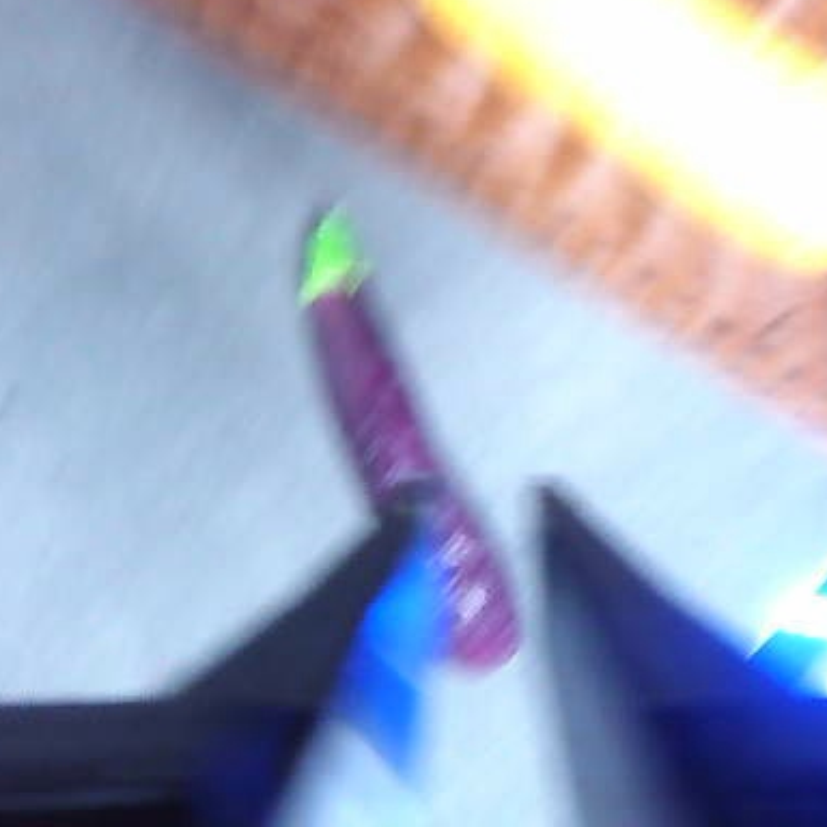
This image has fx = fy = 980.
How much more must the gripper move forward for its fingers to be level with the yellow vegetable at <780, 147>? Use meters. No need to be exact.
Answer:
0.14
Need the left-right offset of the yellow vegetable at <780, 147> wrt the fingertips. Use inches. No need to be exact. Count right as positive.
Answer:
3
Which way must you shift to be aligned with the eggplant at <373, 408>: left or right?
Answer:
left
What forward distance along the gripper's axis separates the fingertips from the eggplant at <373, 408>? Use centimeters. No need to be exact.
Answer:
19
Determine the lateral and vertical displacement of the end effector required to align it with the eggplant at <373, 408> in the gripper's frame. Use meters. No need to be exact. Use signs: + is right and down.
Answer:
(-0.04, 0.08)
